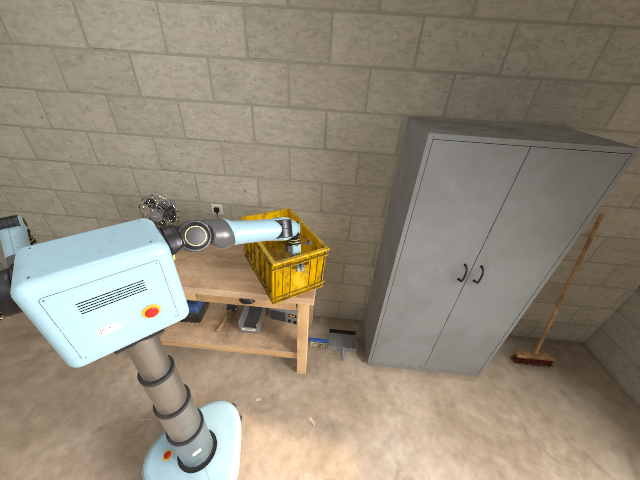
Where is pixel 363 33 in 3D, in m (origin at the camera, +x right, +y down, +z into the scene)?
(0.221, -1.051, 1.342)

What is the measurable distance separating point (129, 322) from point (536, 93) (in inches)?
82.64

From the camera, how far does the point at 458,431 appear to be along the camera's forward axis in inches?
70.57

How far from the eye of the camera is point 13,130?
1.77 metres

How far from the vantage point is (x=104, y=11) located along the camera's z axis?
4.510 ft

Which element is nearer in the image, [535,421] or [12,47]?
[12,47]

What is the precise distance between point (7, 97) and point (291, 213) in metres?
1.91

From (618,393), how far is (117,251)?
11.142ft

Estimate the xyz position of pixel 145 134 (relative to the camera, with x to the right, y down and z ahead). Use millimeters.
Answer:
(-1133, -685, 1711)

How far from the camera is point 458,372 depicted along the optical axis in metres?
2.12

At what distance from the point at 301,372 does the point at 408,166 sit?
1683mm

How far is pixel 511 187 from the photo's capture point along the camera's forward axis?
4.132ft

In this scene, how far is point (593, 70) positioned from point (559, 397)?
2225mm

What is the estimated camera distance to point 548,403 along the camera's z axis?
198.0 centimetres

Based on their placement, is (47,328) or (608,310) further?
(608,310)

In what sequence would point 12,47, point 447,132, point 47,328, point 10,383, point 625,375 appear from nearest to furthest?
point 47,328 → point 447,132 → point 12,47 → point 10,383 → point 625,375

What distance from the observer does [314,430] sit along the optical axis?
1752 millimetres

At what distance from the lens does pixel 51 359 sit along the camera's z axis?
2.05m

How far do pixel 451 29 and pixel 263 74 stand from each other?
3.248ft

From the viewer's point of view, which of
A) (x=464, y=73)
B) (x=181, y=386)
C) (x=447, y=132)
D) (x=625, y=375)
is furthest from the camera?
(x=625, y=375)

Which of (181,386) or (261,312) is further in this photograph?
(261,312)

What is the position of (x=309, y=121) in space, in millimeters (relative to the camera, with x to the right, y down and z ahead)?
(-63, -715, 1591)

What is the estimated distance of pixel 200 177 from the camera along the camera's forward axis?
1847mm
